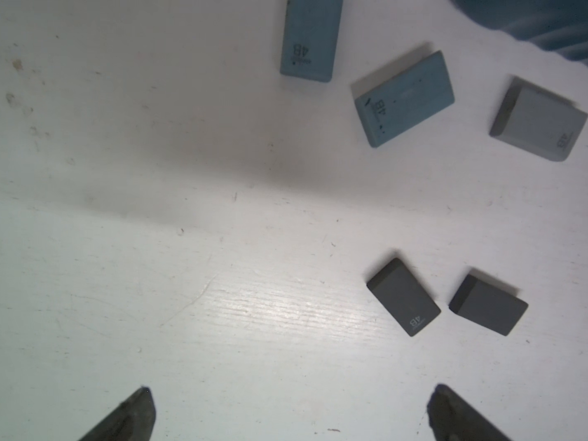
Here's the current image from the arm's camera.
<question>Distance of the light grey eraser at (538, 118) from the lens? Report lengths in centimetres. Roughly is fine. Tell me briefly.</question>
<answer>The z-distance from the camera to the light grey eraser at (538, 118) is 15 centimetres.</answer>
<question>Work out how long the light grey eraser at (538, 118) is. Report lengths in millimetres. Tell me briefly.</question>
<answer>Tip to tip, the light grey eraser at (538, 118) measures about 46 millimetres.</answer>
